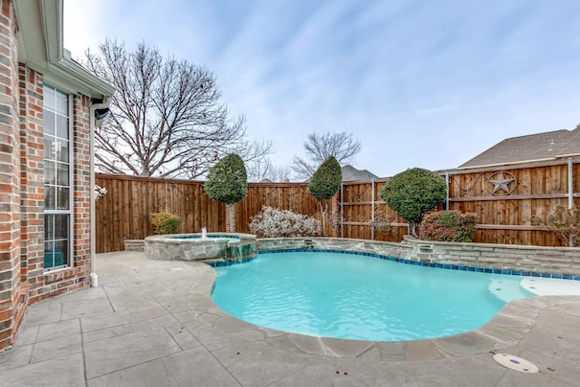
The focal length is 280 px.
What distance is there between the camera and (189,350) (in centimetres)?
225

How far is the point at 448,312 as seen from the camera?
3892 mm

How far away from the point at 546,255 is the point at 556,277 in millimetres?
420

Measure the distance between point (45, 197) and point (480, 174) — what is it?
28.8 feet

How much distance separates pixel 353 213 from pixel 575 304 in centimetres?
678

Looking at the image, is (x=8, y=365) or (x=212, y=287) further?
(x=212, y=287)

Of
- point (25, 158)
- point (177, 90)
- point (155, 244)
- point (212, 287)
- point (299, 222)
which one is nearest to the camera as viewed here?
point (25, 158)

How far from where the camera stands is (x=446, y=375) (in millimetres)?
1872

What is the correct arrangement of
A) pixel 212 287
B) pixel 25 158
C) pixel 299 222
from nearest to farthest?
pixel 25 158 → pixel 212 287 → pixel 299 222

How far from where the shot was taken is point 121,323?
286 cm

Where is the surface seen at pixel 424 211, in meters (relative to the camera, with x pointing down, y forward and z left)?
(0.48, 7.59, -3.64)

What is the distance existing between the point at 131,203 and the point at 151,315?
20.7ft

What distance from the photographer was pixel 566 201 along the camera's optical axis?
5.97 m

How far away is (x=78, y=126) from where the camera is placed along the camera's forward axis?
4.07m

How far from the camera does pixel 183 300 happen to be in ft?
11.8

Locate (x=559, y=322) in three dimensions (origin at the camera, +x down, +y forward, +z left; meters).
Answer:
(1.29, 2.78, -2.70)

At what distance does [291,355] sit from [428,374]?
96 centimetres

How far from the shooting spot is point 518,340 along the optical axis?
2.38 m

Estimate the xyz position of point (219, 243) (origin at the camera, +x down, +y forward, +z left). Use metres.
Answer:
(1.24, 6.92, 1.72)

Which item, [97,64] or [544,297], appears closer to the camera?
[544,297]

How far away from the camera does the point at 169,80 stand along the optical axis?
43.1 ft

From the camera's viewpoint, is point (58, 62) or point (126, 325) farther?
point (58, 62)

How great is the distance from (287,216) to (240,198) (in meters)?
1.85
